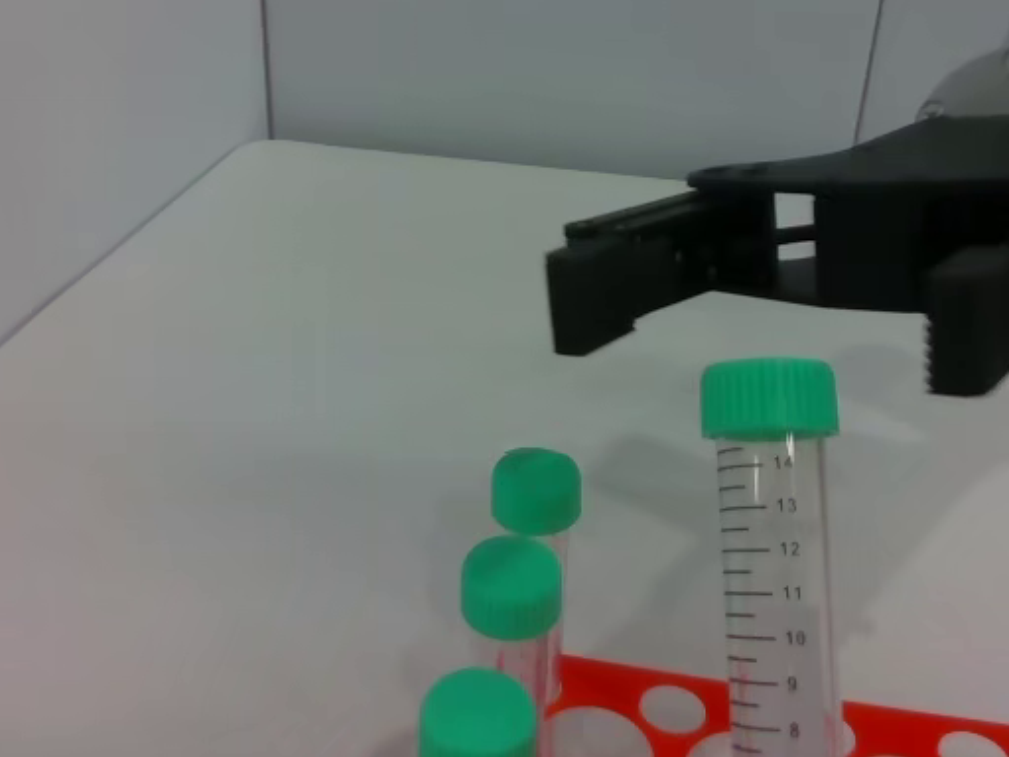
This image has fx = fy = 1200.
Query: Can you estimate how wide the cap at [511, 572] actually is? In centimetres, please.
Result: 2.0cm.
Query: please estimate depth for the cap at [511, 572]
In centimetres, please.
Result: 24.7cm.
